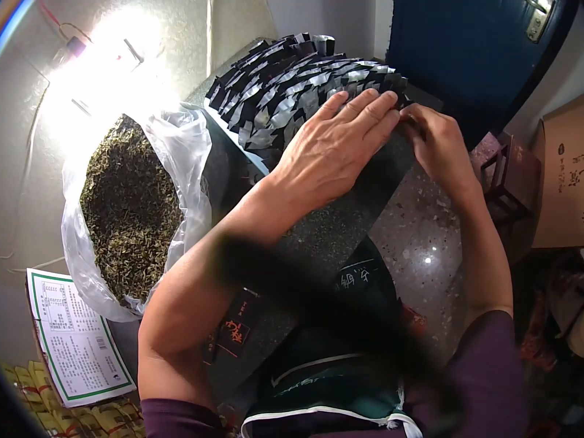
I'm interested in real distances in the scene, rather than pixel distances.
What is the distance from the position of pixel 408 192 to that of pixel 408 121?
892mm

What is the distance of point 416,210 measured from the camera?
1.010 meters

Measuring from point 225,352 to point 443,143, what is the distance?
0.454 metres

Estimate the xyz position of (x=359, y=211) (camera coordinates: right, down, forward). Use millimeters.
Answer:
(109, -11, 351)

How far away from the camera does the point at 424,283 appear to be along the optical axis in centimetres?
92.6

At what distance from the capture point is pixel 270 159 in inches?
10.35

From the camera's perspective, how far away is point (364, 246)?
1.549 ft

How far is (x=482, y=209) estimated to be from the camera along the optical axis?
0.204 m

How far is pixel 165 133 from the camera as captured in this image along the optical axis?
240mm

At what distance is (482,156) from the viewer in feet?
3.220

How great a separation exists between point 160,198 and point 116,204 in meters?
0.111

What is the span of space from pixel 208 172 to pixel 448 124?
329mm

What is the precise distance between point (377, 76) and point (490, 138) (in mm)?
1405

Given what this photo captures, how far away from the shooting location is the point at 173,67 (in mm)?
430

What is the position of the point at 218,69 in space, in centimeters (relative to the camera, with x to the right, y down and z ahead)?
(-23.3, -44.9, 54.2)

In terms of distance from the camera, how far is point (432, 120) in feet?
0.652

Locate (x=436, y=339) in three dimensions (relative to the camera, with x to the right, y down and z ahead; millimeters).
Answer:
(710, 618, 828)

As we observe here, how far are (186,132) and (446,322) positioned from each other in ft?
4.111
